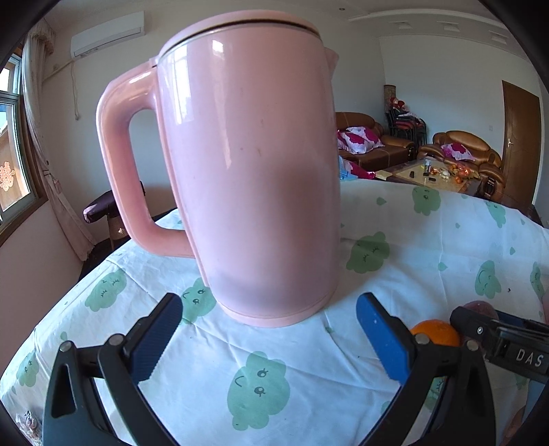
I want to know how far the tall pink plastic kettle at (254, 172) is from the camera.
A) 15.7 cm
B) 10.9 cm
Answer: B) 10.9 cm
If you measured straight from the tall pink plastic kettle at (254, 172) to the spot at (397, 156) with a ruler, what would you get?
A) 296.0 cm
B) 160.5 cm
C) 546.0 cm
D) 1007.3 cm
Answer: A) 296.0 cm
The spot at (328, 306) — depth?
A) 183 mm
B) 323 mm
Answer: A) 183 mm
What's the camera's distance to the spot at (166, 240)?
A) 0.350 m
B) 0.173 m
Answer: B) 0.173 m
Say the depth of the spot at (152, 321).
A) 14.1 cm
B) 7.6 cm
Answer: B) 7.6 cm
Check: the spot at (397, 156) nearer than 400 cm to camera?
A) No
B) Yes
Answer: B) Yes
